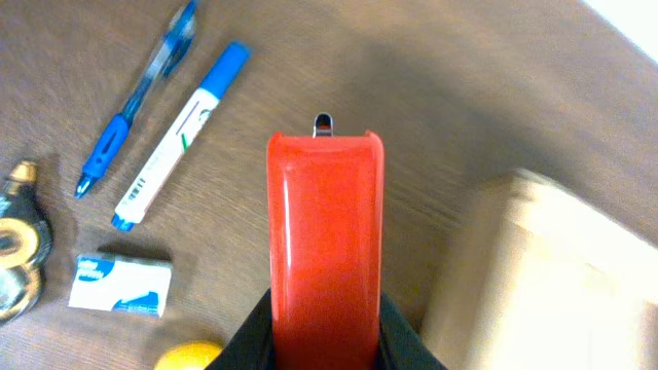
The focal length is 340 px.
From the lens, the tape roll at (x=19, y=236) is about 0.194 metres away.
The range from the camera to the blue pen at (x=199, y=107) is 0.214 metres.
